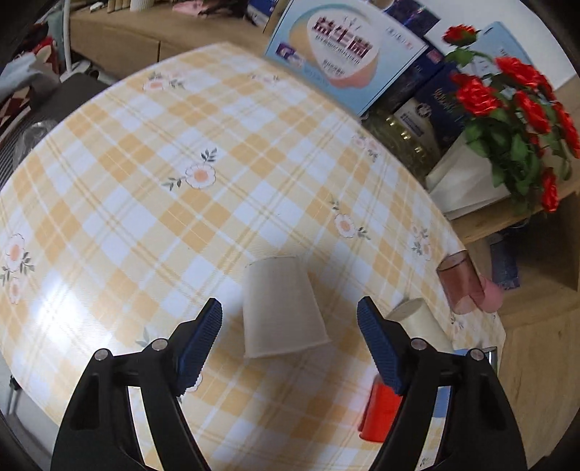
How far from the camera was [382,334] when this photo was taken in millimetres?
78

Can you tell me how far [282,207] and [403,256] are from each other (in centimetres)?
18.9

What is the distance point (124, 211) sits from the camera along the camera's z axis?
0.160 metres

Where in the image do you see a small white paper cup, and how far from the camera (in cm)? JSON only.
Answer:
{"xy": [281, 308], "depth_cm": 13.8}

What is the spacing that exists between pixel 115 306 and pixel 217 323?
4.57 inches

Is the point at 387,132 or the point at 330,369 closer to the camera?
the point at 330,369

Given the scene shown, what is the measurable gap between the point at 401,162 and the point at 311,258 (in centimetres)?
36.7

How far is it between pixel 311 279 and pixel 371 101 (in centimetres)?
40.0

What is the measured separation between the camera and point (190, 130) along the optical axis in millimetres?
212

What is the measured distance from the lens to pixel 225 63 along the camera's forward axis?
10.99 inches

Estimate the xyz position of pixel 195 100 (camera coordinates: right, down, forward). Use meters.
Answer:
(-0.120, -0.182, 0.229)

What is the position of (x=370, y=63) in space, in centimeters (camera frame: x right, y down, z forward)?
(16.0, -34.5, 31.1)

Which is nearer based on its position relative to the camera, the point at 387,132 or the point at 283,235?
the point at 283,235

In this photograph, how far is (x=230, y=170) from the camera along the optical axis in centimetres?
21.8

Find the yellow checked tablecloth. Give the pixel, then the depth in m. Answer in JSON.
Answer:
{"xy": [145, 181], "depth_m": 0.175}

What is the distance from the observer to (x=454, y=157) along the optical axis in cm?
33.9

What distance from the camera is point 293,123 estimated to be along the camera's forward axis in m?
0.283

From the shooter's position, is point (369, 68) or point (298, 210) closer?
point (298, 210)

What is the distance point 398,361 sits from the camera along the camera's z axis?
0.206 feet
